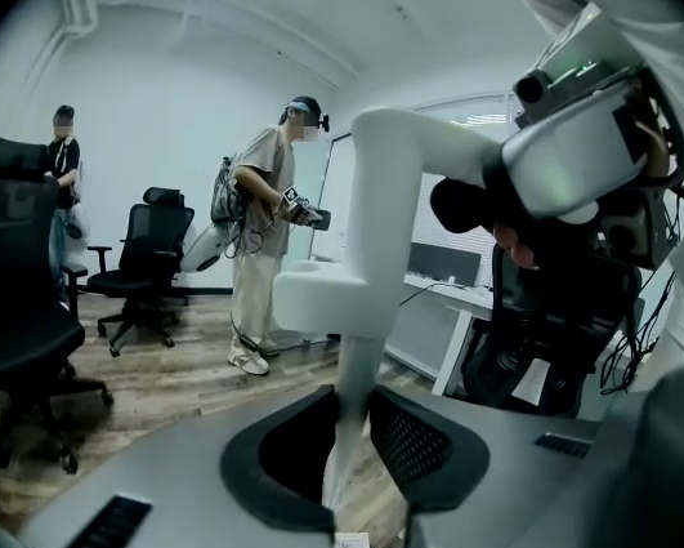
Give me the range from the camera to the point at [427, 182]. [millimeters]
~1513 millimeters
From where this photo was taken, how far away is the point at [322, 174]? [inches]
~106.4 inches
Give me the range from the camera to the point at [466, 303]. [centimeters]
~68.7 centimeters
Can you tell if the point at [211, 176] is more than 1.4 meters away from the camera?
yes
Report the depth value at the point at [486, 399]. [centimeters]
~50.6 centimeters
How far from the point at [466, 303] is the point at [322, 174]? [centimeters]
~267.6 centimeters
